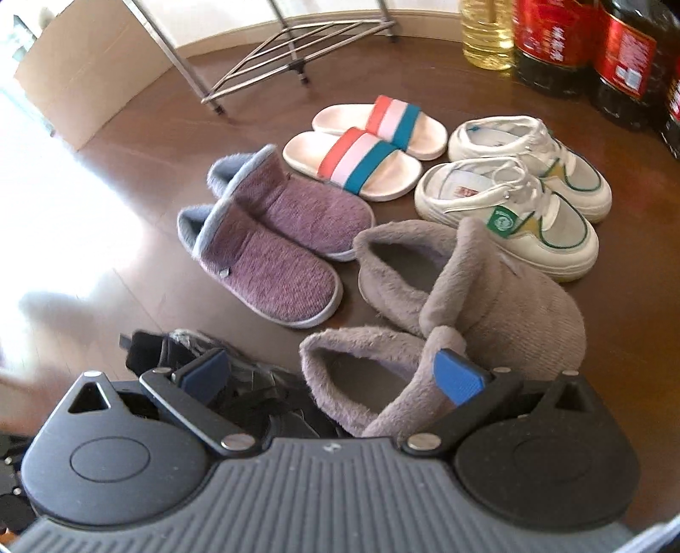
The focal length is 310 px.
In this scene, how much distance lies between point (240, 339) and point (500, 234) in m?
0.344

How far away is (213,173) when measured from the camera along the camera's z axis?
0.423m

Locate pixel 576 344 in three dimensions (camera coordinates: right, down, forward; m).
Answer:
(0.233, 0.069, 0.233)

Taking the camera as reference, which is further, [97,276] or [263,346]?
[97,276]

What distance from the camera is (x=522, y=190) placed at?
278 millimetres

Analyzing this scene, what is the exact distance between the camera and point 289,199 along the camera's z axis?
15.12 inches

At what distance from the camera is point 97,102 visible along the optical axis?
1118 mm

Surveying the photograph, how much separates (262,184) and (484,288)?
274mm

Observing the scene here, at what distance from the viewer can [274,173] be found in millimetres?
375

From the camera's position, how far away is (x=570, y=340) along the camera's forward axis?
0.234m

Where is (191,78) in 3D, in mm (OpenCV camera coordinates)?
(-335, -460, 600)

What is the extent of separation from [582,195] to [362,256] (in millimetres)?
277

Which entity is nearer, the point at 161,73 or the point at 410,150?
the point at 410,150

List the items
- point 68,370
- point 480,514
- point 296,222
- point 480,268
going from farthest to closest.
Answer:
point 68,370, point 296,222, point 480,268, point 480,514

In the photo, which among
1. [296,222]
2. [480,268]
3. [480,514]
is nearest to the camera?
[480,514]

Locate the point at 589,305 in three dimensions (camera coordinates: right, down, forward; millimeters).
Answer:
(301, 39, 283)

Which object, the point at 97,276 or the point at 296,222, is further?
the point at 97,276

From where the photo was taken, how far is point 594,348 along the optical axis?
0.264m

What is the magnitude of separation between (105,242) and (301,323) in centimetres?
60.7

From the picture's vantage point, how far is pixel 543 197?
0.908ft

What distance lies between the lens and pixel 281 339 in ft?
1.295

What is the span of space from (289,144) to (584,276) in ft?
1.627

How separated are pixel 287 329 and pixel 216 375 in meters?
0.292
